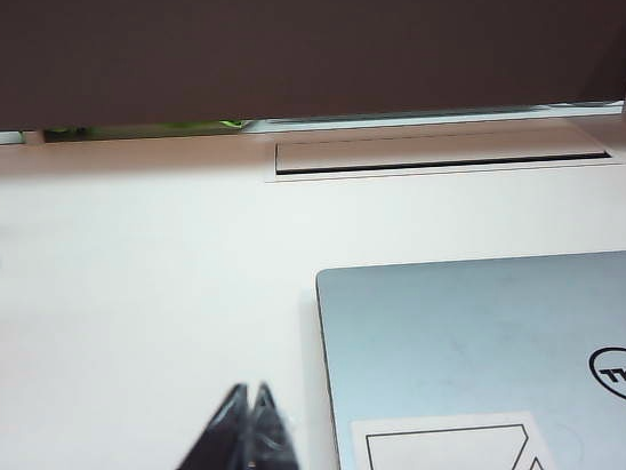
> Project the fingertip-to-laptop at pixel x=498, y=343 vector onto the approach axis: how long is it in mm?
159 millimeters
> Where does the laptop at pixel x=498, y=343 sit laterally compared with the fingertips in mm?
Right 121 millimeters
